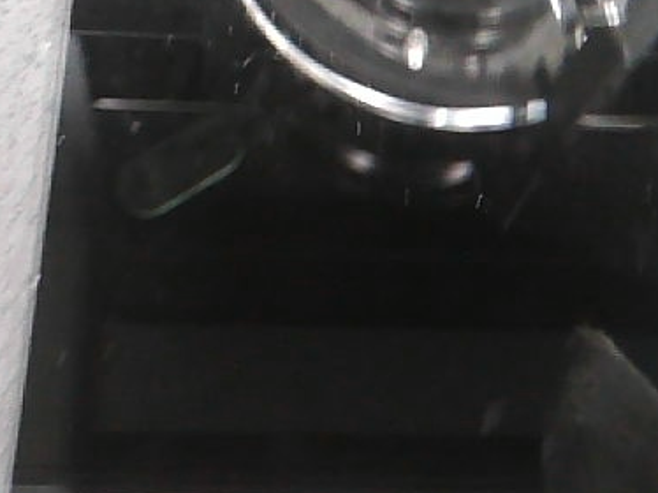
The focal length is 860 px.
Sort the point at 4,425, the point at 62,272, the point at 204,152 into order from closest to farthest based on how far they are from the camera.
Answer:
the point at 4,425
the point at 62,272
the point at 204,152

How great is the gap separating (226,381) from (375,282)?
0.061 meters

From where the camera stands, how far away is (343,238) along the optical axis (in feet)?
0.978

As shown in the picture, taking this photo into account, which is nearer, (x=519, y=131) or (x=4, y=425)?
(x=4, y=425)

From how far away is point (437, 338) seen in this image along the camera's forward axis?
0.287 meters

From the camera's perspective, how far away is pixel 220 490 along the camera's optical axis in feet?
0.844

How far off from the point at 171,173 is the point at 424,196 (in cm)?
9.0

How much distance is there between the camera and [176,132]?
30.7cm

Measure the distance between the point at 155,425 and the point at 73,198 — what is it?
8.4 cm

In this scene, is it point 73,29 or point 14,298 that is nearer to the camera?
point 14,298

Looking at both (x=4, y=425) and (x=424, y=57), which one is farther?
(x=424, y=57)

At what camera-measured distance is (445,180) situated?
31.3cm

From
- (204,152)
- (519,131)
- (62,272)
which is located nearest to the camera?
(62,272)

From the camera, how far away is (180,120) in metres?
0.310

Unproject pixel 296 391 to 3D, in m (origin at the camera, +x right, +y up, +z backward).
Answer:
(-0.010, -0.046, -0.273)

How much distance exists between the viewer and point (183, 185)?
0.299 m

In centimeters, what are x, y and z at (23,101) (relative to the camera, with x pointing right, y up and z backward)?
(-11.1, 5.3, -30.9)

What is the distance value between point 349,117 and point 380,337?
0.086 meters

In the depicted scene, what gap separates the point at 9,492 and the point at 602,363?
20.2cm

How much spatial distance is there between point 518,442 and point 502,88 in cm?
12.7

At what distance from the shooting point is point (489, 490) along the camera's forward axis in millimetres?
268

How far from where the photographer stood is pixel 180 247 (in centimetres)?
28.8

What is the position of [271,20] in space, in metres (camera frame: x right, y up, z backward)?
(-0.022, 0.087, -0.327)
